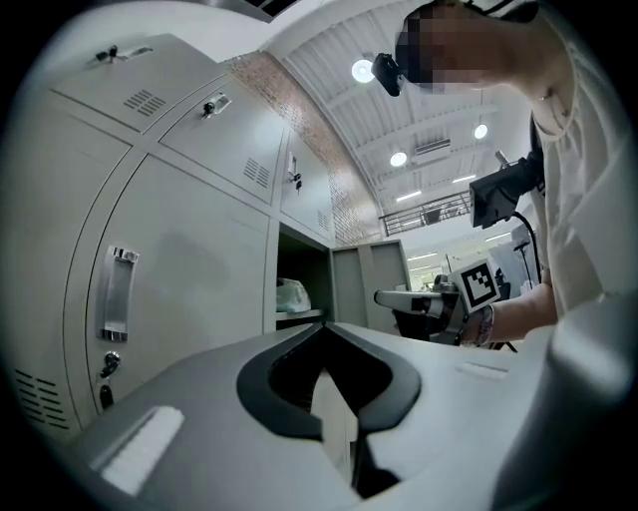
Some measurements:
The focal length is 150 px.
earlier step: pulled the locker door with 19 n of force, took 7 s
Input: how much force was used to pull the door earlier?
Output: the door was pulled with 19 n of force.
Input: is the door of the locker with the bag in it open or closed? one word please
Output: open
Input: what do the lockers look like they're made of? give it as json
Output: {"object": "lockers", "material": "painted metal"}
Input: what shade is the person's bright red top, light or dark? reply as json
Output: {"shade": "light", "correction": "the top isn't red, it's white or off-white"}
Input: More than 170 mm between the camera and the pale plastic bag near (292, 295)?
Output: Yes
